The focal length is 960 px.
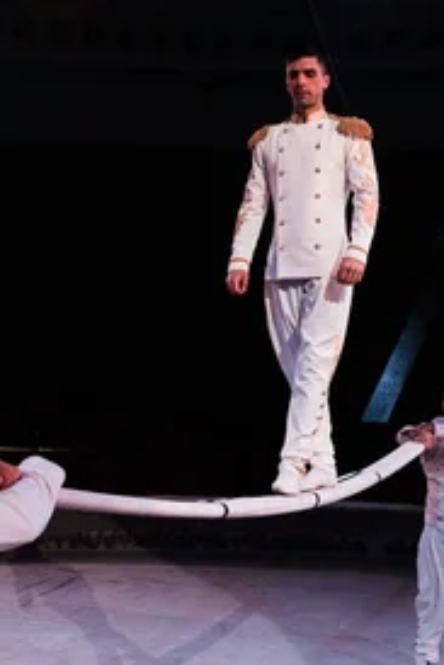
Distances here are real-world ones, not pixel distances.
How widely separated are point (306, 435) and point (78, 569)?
24.7ft

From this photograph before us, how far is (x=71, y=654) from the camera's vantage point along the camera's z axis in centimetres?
876

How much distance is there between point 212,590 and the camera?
436 inches

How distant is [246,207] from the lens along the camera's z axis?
18.0 feet

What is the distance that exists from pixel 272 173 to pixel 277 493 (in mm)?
1768

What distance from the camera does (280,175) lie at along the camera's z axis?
5372 mm

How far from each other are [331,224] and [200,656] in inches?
192

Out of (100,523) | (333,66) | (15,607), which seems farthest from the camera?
(333,66)

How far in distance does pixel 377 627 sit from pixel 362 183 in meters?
5.66

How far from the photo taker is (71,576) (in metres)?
11.7

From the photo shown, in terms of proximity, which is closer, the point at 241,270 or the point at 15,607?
the point at 241,270

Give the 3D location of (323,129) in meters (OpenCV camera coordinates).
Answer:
(0.58, -1.14, 5.33)

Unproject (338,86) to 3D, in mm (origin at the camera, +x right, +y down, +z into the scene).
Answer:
(2049, -4325, 16494)

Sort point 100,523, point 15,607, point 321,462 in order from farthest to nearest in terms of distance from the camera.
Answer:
point 100,523
point 15,607
point 321,462

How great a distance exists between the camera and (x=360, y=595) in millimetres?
10802

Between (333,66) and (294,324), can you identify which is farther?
(333,66)

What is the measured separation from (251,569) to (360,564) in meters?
1.36

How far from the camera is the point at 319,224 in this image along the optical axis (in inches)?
206

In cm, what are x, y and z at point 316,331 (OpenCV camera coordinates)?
(51, -2, 525)

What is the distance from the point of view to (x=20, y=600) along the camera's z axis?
1051cm

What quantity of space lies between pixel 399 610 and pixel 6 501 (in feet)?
27.6

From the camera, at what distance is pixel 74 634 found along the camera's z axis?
935 centimetres
